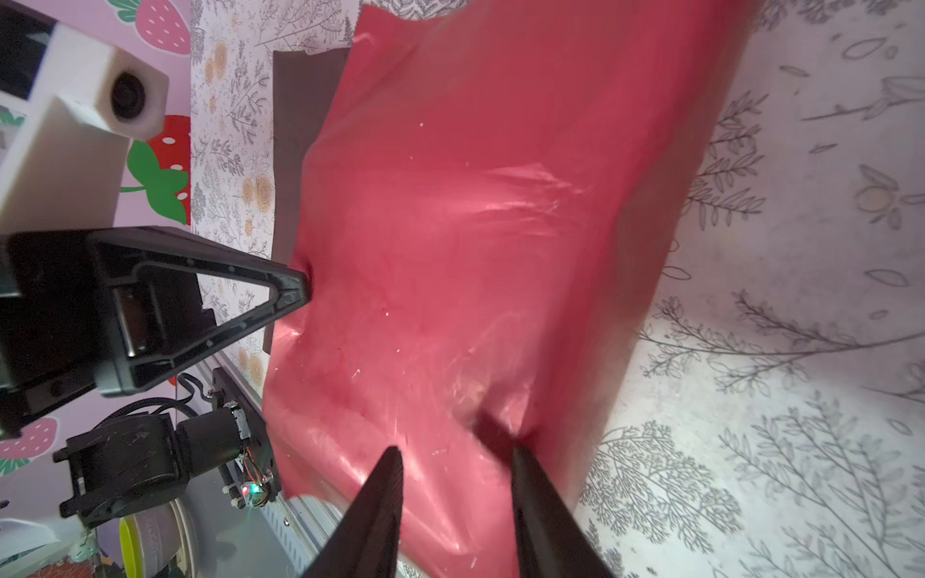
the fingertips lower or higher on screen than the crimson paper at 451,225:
lower
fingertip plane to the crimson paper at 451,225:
4 cm
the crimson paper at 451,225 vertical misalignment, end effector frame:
6 cm up
